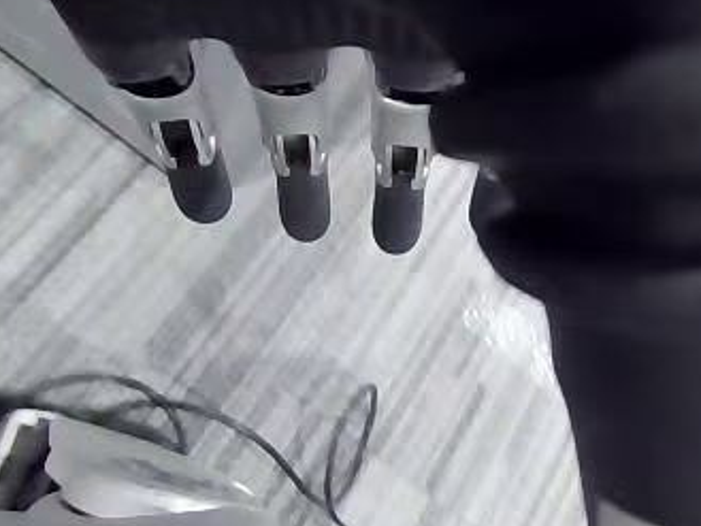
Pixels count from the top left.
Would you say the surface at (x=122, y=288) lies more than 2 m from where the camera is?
no
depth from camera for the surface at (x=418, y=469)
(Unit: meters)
0.761 m
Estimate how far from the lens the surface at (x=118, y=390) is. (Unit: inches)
26.1 in
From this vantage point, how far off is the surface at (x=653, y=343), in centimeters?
6.1 cm
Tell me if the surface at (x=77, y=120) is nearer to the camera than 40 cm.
no
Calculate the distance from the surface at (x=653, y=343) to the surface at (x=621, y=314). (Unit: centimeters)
0.4 cm
